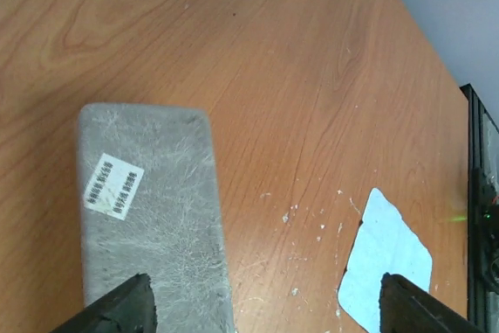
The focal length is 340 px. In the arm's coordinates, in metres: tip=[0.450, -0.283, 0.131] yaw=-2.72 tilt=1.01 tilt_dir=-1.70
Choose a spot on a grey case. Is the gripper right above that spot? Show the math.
Grey case: pixel (168, 238)
Where the gripper would land: (125, 300)
Offset right in the image ~ 0.005 m
Offset up in the image ~ 0.028 m
Image right, in the arm's axes = (cos(yaw), sin(yaw)) = (cos(-2.72), sin(-2.72)) = (-0.912, -0.409)
Image up, in the arm's axes = (-sin(yaw), cos(yaw)) = (0.409, -0.912)
Move = offset right * image right + offset up * image up = 0.005 * (-0.912, -0.409) + 0.028 * (0.409, -0.912) = (0.007, -0.028) m
New position = tip + move = (0.450, -0.283) + (0.007, -0.028) = (0.457, -0.311) m
Distance to move = sqrt(0.007**2 + (-0.028)**2) = 0.029 m
Lined up (within 0.02 m)? 0.029 >= 0.02, so no
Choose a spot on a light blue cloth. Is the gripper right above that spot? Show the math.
Light blue cloth: pixel (387, 246)
Where the gripper would land: (125, 300)
Offset right in the image ~ 0.260 m
Offset up in the image ~ 0.054 m
Image right, in the arm's axes = (cos(yaw), sin(yaw)) = (cos(-2.72), sin(-2.72)) = (-0.912, -0.409)
Image up, in the arm's axes = (-sin(yaw), cos(yaw)) = (0.409, -0.912)
Move = offset right * image right + offset up * image up = 0.260 * (-0.912, -0.409) + 0.054 * (0.409, -0.912) = (-0.215, -0.156) m
New position = tip + move = (0.450, -0.283) + (-0.215, -0.156) = (0.235, -0.439) m
Distance to move = sqrt((-0.215)**2 + (-0.156)**2) = 0.266 m
Lined up (within 0.02 m)? 0.266 >= 0.02, so no
